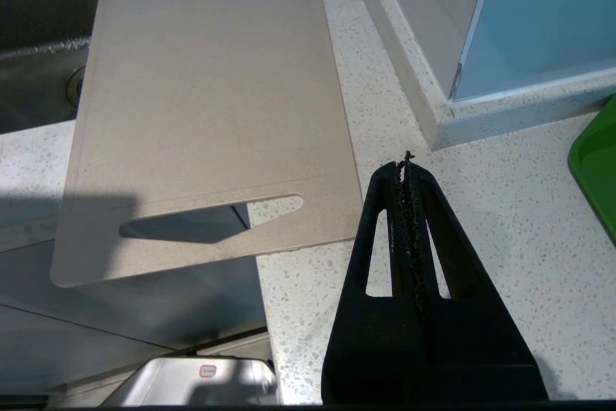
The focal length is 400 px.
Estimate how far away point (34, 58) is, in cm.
70.3
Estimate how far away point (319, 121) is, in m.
0.374
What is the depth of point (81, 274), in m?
0.308
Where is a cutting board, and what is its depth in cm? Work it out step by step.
Position in the image: (213, 129)
Edges: (74, 133), (339, 89)
Apparent size = √((339 - 74)² + (133 - 89)²) = 269 px
Real size ≈ 24.7 cm
Distance from the camera = focal length · real size / apparent size = 400 · 24.7 / 269 = 36.7 cm
